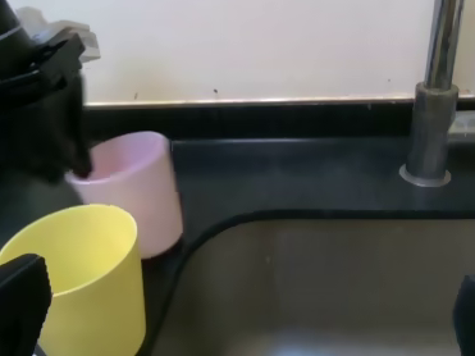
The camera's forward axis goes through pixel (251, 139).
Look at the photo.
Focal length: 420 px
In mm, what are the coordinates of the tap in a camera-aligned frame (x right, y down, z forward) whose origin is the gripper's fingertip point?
[178, -99, 299]
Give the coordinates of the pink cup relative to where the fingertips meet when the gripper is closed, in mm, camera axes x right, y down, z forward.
[-86, 0, 205]
